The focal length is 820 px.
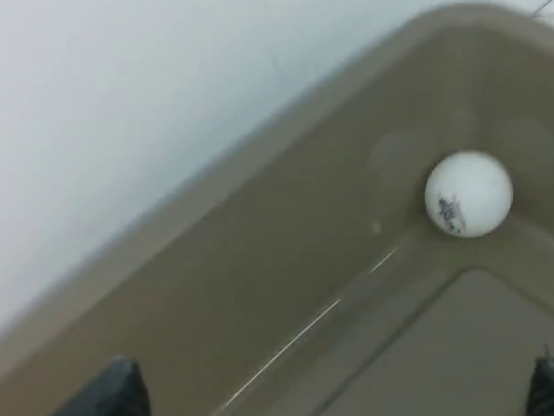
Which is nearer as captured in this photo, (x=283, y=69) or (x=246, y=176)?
(x=246, y=176)

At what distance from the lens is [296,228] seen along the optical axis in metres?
0.35

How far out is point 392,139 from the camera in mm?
368

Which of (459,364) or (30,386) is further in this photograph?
(459,364)

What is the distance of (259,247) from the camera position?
1.112 ft

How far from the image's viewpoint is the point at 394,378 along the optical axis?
358 mm

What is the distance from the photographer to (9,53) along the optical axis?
270mm

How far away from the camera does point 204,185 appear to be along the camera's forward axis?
0.32 metres

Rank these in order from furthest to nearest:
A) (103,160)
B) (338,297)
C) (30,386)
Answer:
(338,297) → (103,160) → (30,386)

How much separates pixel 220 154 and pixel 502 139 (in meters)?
0.13

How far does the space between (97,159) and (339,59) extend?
5.10 inches

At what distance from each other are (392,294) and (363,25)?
0.13 meters

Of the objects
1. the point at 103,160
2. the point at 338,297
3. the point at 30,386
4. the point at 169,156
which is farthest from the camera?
the point at 338,297

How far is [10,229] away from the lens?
307 millimetres

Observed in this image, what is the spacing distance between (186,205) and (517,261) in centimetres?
16.5

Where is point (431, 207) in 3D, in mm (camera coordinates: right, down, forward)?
(73, 0, 389)

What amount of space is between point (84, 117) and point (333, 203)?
0.374ft

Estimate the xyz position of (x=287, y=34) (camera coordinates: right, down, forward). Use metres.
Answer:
(0.004, -0.074, 0.353)

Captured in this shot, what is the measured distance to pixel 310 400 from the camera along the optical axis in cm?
35.8

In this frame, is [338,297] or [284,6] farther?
[338,297]

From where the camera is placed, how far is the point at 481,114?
1.263 feet

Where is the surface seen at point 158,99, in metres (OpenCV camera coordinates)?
(-0.046, -0.042, 0.323)

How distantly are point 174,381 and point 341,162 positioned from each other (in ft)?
0.38
